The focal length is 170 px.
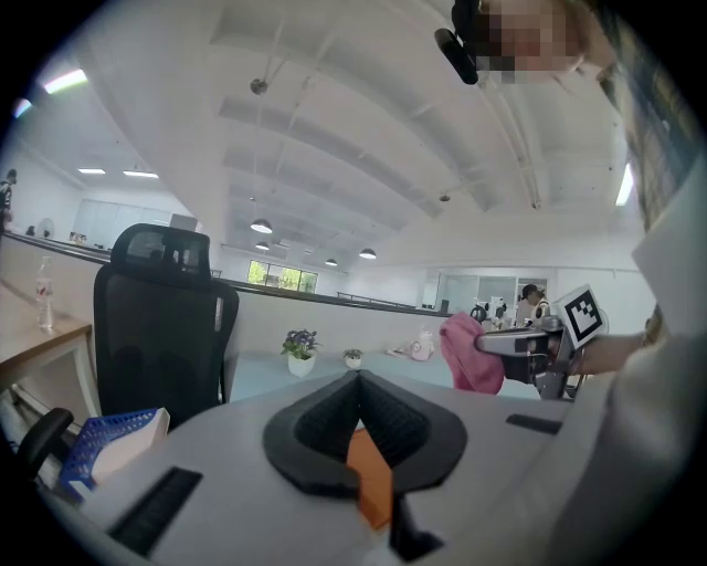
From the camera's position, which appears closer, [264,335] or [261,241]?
[264,335]

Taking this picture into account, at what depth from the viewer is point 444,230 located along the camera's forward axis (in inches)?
156.97

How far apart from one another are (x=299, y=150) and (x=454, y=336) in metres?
3.840

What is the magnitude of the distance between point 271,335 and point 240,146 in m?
3.991

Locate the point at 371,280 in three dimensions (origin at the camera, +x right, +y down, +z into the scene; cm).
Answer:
(59.6, -12.6, 557.9)

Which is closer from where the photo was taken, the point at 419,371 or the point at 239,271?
the point at 419,371

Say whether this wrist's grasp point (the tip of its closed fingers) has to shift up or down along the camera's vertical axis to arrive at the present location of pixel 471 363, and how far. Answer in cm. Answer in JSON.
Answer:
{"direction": "down", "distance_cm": 6.6}

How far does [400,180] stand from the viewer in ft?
10.751

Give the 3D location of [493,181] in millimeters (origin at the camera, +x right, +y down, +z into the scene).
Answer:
(2743, -2018, 2403)

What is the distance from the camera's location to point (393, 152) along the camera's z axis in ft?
8.374

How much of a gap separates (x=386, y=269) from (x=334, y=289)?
6.068 ft

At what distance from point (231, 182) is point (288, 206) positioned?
5.467ft

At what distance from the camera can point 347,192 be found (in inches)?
150.53

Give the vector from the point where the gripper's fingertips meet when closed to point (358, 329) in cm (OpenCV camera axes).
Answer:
(1.4, 17.5, 69.8)

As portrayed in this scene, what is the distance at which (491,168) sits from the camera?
2.145 meters

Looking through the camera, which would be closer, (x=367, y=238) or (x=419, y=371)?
(x=419, y=371)

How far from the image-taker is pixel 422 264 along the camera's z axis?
4369mm

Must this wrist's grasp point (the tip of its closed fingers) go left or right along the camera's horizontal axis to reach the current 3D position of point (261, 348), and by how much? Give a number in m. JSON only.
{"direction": "left", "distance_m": 0.371}

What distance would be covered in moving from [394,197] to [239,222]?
4975 millimetres

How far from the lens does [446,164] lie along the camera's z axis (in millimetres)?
2333

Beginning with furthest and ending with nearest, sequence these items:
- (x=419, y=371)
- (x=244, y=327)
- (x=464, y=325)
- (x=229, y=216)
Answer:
1. (x=229, y=216)
2. (x=419, y=371)
3. (x=244, y=327)
4. (x=464, y=325)

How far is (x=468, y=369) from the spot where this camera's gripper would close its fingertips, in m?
0.209

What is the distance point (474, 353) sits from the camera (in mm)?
209

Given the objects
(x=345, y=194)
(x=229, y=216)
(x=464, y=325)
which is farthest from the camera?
(x=229, y=216)

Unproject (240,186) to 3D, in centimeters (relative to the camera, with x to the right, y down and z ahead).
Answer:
(-293.8, -252.9, 344.6)

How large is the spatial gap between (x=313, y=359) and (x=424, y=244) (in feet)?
15.160

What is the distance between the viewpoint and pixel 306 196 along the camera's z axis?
12.915 feet
